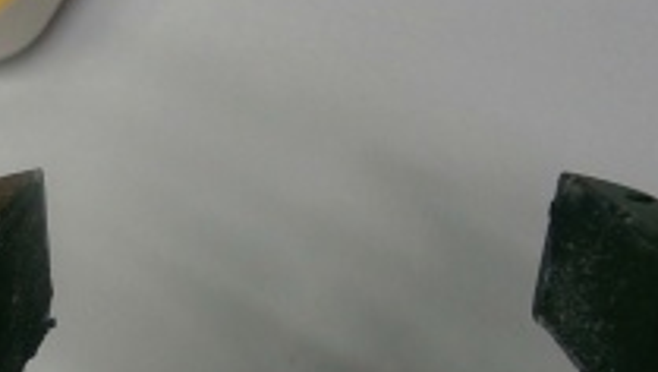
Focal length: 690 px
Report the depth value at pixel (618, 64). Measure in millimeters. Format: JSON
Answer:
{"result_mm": 206}
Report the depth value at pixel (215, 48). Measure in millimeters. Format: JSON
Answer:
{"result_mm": 210}
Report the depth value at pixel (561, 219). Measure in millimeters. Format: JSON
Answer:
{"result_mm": 100}
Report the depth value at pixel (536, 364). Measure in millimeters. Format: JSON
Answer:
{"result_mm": 172}
